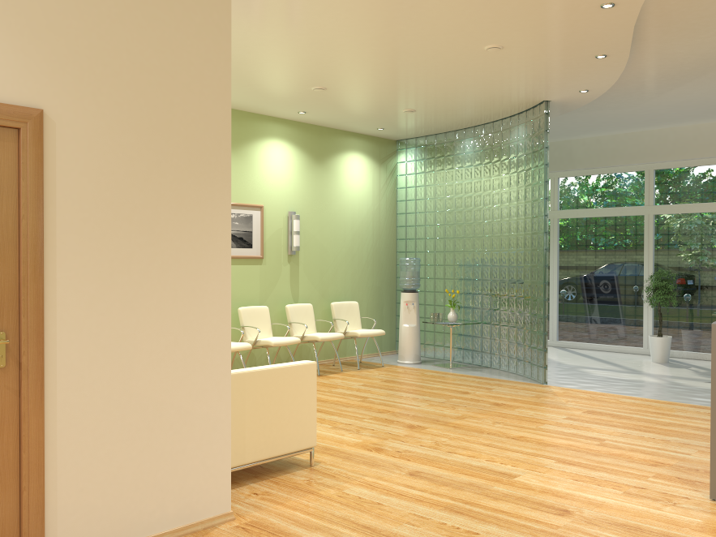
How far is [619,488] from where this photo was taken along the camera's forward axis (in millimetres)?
4555

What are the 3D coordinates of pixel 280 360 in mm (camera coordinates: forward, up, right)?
(9625, -1230, -1028)

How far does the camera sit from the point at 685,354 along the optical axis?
10.8 meters

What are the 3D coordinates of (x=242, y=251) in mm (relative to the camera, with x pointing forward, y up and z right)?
(9146, 221, -1468)

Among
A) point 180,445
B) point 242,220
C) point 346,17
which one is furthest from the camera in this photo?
point 242,220

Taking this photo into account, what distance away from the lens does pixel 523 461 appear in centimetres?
520

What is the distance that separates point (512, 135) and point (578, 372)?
10.6 feet

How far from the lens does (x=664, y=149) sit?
35.8 feet

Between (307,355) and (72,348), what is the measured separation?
668cm

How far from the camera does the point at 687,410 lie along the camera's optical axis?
7.00 m

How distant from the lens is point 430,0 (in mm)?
5241

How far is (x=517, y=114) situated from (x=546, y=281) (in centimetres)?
225

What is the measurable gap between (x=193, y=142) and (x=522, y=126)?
6123mm

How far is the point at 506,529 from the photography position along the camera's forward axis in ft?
12.7

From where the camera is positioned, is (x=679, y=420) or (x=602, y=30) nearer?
(x=602, y=30)

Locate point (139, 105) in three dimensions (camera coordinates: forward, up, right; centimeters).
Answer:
(361, 81, -109)

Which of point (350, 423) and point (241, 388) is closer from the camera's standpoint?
point (241, 388)

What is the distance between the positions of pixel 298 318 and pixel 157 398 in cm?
589

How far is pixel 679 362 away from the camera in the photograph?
10390 millimetres

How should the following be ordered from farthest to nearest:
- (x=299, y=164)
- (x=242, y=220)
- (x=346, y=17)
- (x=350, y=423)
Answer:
(x=299, y=164) > (x=242, y=220) > (x=350, y=423) > (x=346, y=17)

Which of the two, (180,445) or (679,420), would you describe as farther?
(679,420)

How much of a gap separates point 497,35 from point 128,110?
357 cm

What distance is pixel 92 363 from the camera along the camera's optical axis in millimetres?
3442
